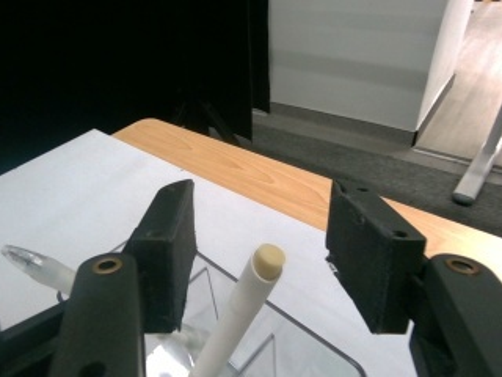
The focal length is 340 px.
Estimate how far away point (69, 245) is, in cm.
33.0
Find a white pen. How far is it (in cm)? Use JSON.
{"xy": [46, 270], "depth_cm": 15.0}
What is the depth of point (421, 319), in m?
0.070
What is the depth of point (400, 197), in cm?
123.8
